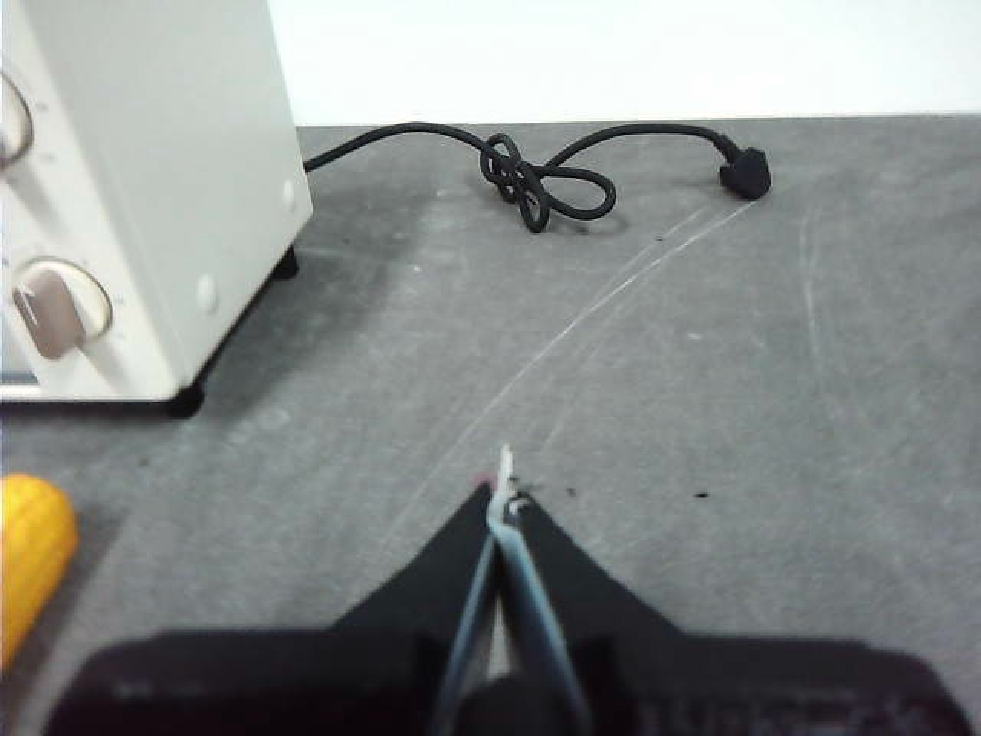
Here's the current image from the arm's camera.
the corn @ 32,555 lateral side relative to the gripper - left
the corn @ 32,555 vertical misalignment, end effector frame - down 7.6 centimetres
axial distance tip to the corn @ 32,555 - 8.6 centimetres
